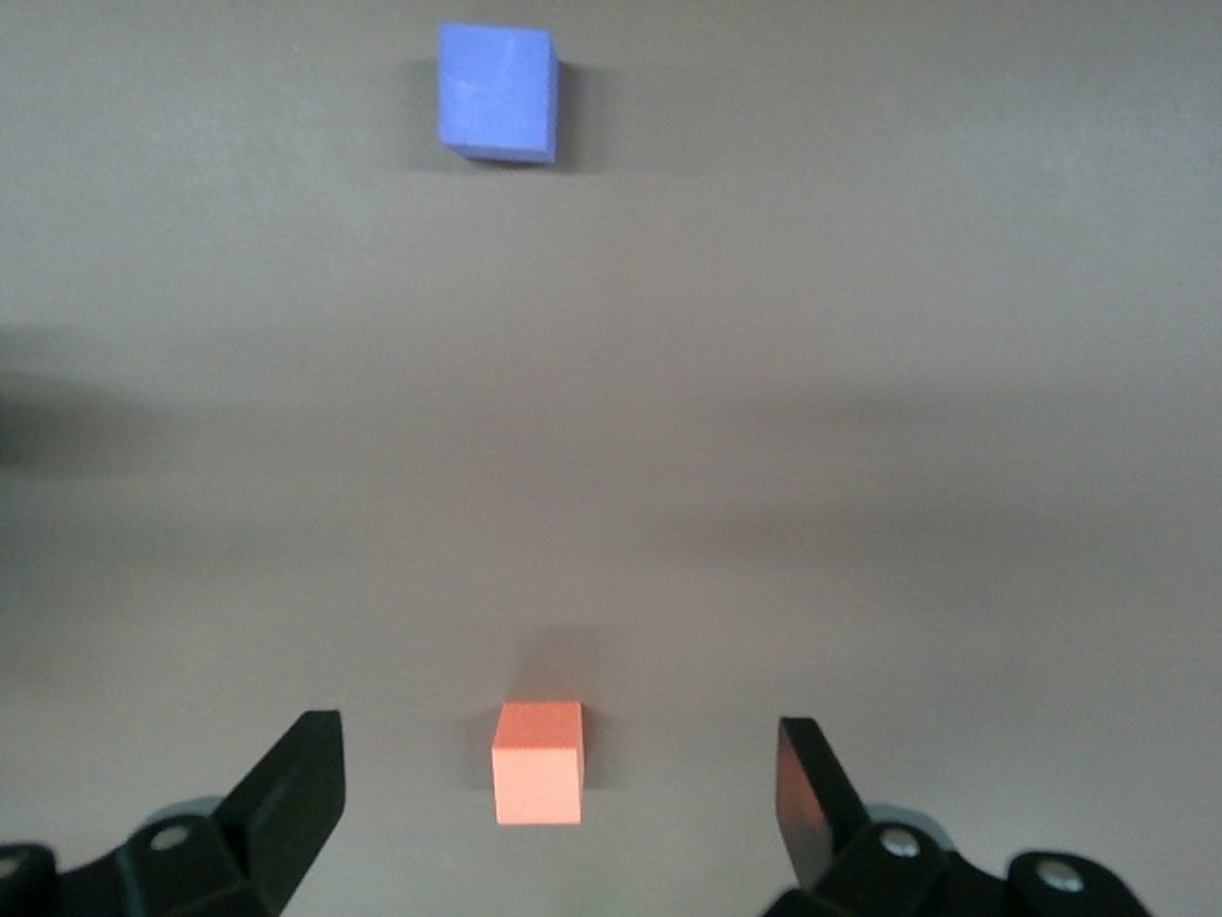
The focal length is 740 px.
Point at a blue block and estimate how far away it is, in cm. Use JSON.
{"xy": [499, 75], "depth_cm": 39.9}
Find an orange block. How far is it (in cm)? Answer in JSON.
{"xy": [537, 746], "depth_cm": 52.3}
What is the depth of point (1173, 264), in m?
0.49
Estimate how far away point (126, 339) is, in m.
0.49
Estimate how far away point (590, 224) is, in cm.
47.6
